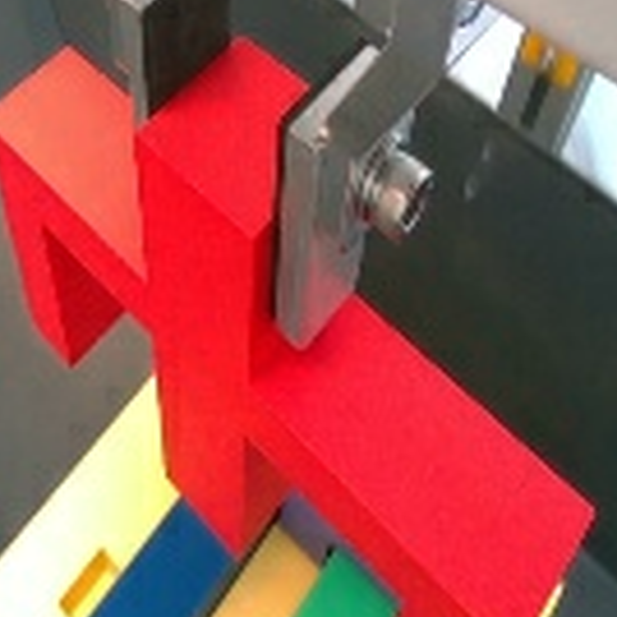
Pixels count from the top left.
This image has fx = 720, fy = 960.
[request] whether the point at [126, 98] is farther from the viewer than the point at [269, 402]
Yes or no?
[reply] Yes.
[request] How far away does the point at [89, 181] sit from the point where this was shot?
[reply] 7.0in.
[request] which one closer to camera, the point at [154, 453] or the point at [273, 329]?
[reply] The point at [273, 329].
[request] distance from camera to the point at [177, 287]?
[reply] 6.1in.
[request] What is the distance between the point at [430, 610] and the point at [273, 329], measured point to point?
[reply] 2.1in.
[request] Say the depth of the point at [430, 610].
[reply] 5.6in.
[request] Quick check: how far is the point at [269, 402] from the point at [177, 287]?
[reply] 1.1in.
